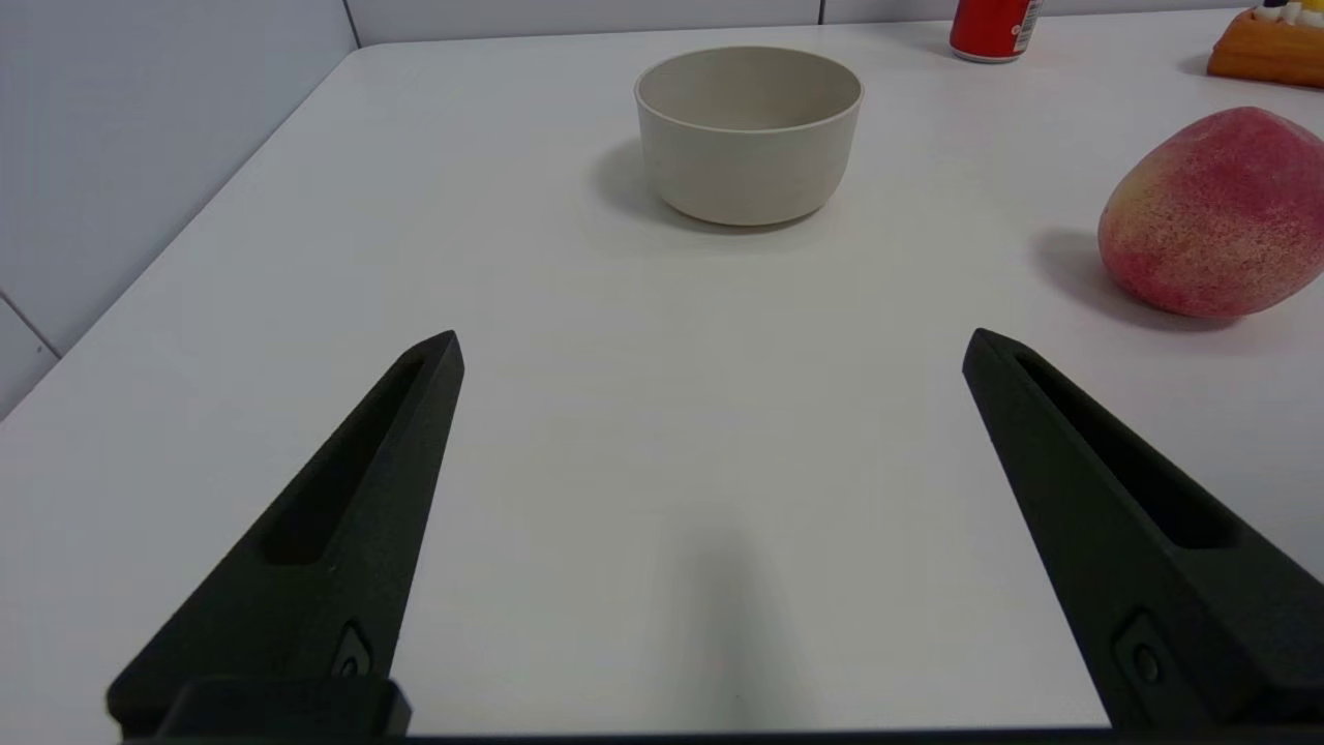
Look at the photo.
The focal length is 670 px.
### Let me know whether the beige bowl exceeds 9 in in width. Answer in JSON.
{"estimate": false}

